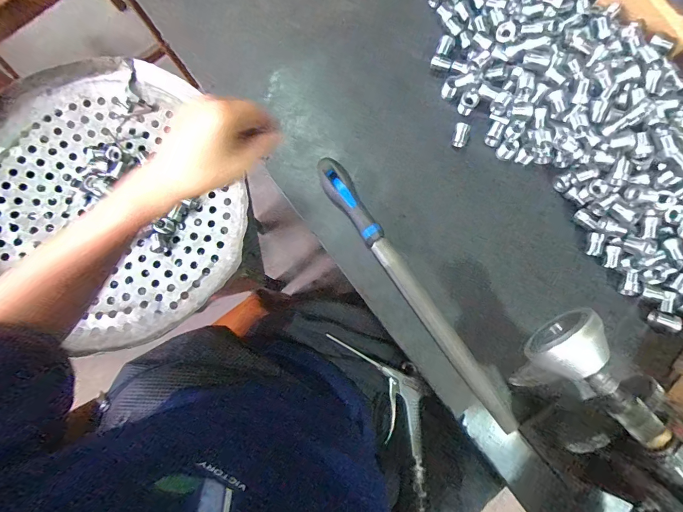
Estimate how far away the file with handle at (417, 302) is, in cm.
42.7
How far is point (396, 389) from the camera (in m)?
0.52
